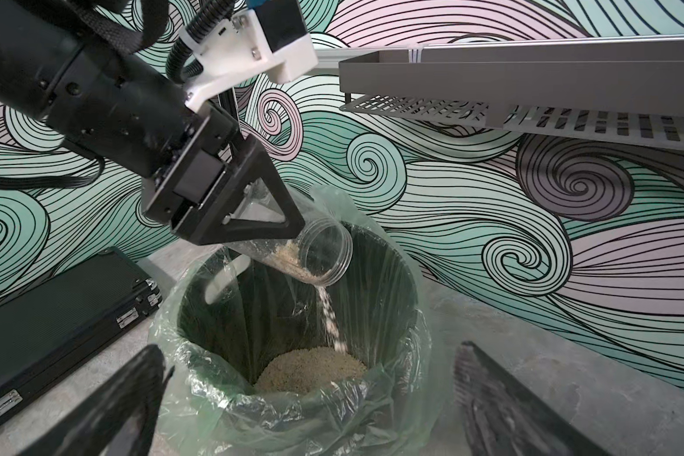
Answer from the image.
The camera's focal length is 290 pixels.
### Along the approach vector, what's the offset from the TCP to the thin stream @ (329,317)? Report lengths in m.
0.218 metres

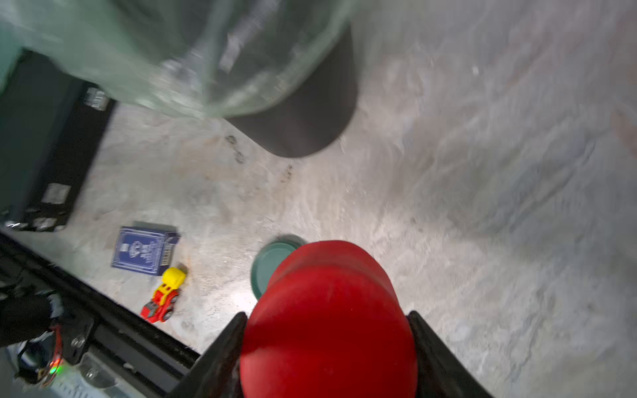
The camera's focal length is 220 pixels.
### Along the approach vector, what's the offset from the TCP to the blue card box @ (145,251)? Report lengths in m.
0.204 metres

